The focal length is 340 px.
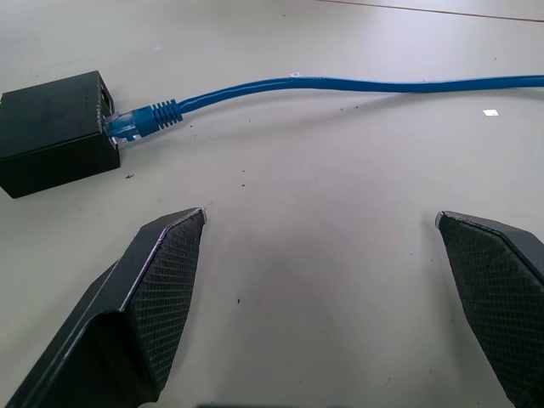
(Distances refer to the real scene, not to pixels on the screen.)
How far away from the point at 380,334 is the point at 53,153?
0.416ft

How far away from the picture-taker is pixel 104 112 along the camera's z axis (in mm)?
138

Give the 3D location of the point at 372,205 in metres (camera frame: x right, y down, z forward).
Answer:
(0.037, 0.000, 0.117)

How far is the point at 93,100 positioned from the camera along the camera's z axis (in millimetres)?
137

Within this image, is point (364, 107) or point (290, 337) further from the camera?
point (364, 107)

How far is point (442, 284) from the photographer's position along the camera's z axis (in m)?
0.10

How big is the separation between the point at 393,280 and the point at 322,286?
0.84 inches

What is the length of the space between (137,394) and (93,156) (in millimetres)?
96

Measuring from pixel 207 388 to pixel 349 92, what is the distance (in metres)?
0.13

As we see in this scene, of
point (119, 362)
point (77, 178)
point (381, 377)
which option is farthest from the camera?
point (77, 178)

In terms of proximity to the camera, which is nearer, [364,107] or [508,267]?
[508,267]

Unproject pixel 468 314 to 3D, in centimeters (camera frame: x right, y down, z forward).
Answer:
(4.9, 2.7, 8.1)

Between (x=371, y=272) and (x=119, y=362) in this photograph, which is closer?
(x=119, y=362)

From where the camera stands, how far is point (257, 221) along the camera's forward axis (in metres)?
0.12

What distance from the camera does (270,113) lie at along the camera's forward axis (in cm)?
15.0

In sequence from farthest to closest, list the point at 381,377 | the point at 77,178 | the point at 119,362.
1. the point at 77,178
2. the point at 381,377
3. the point at 119,362

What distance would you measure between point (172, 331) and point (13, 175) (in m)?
0.10

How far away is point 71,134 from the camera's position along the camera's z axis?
0.12m

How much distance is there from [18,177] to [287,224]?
102mm

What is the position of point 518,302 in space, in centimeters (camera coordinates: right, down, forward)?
(5.0, 1.9, 6.5)

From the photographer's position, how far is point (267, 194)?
0.12 meters

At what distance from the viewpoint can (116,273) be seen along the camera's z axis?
0.211 feet

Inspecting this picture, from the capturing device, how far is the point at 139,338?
60 millimetres
